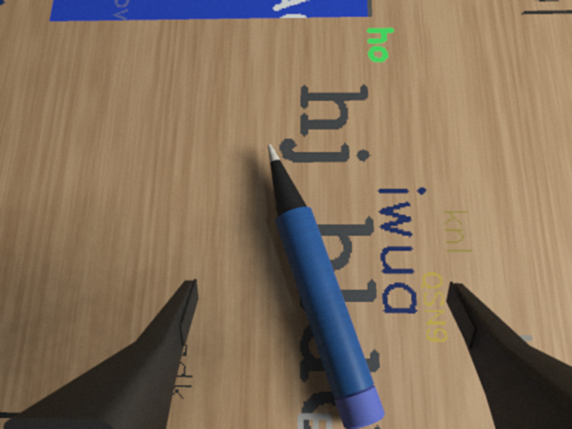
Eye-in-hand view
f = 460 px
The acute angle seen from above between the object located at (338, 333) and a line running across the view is 72°.
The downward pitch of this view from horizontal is 74°.
